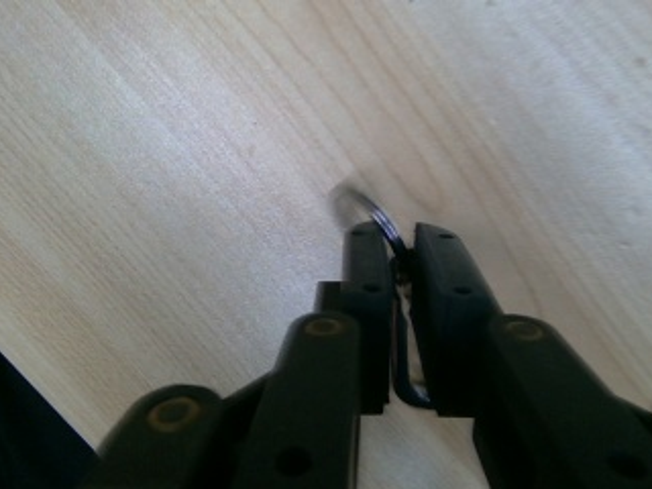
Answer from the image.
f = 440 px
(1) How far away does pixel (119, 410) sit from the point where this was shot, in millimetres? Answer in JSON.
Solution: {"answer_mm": 146}
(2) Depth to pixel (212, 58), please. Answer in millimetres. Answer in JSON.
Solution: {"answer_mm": 122}
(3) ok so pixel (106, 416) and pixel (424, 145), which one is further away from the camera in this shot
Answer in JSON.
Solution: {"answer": "pixel (106, 416)"}
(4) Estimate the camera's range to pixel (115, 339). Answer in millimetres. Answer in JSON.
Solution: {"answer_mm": 142}
